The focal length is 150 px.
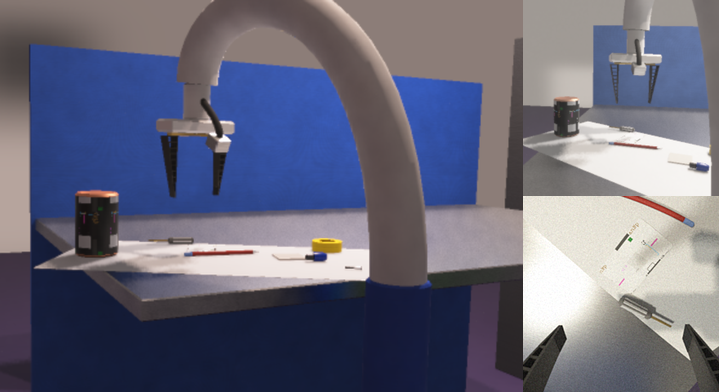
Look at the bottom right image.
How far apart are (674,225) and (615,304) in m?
0.132

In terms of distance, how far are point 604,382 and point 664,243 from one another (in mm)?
308

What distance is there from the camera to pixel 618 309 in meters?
0.218

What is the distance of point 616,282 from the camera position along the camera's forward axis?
20.0 cm

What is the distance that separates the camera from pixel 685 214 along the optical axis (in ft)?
0.513

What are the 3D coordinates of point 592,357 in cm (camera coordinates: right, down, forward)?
(-5.6, 11.9, 26.5)

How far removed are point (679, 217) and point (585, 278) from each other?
14.3 cm

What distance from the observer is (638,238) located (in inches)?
6.86

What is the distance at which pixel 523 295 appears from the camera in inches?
8.71

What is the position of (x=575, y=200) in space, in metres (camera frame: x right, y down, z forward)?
(-0.059, -0.117, 0.159)

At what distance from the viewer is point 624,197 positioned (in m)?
0.152

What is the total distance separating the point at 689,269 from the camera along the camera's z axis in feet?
0.606

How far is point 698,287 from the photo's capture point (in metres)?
0.194

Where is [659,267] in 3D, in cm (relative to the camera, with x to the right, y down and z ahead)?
(5.0, -3.4, 18.8)

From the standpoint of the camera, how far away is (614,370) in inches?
10.95

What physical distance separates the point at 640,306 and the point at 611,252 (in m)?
0.082
